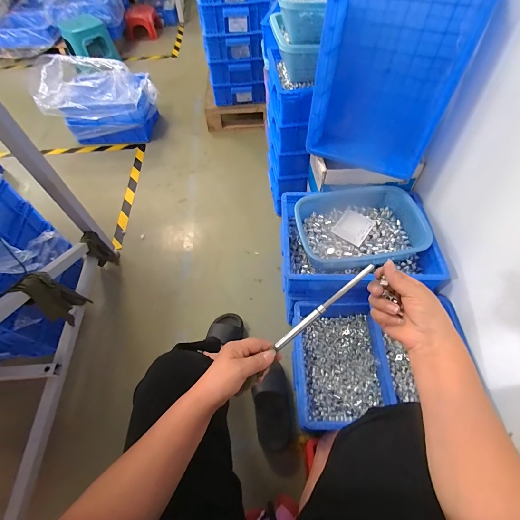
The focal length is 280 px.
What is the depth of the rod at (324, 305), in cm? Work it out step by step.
Endpoints: (274, 349), (373, 265)
Actual size ≈ 18.7 cm
Apparent size = √((373 - 274)² + (349 - 265)²) = 130 px
Distance = focal length · actual size / apparent size = 280 · 18.7 / 130 = 40.3 cm
